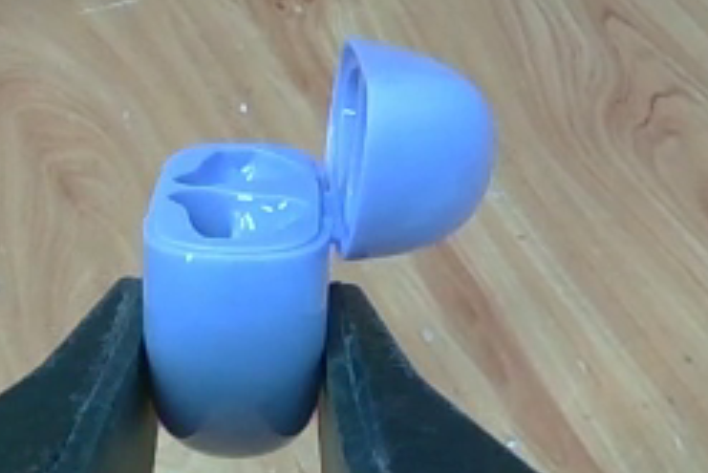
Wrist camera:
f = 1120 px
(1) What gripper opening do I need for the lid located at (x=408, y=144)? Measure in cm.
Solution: About 1.8 centimeters.
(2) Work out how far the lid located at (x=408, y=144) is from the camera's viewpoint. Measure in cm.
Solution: Estimated at 11.9 centimeters.
